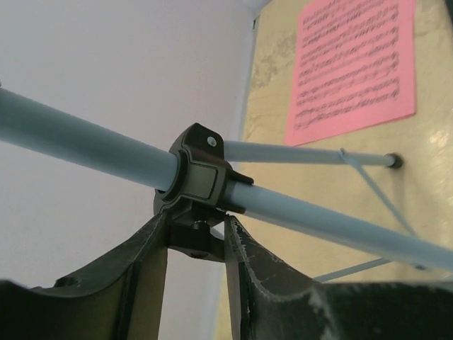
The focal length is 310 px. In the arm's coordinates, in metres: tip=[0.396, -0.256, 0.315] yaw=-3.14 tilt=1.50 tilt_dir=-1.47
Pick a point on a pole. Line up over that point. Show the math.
Pole: pixel (84, 145)
Spot straight below the gripper: (195, 222)
Offset right in the image ≈ 0.008 m (measured in the arm's xy plane; from this camera angle, the point appears left of the landing spot)
Offset up in the image ≈ 0.014 m
Image right, in the arm's axes = (cos(yaw), sin(yaw)) = (cos(-3.14), sin(-3.14)) = (-1.000, -0.002)
Image up, in the arm's axes = (-sin(yaw), cos(yaw)) = (0.002, -1.000)
Move = offset right × image right + offset up × image up = 0.008 × (-1.000, -0.002) + 0.014 × (0.002, -1.000) = (-0.008, -0.014) m
Target = tip + move = (0.396, -0.256) + (-0.008, -0.014) = (0.388, -0.270) m
Distance to move = √((-0.008)² + (-0.014)²) = 0.016 m
Lined up before moving (within 0.02 m)? 0.016 < 0.02, so yes
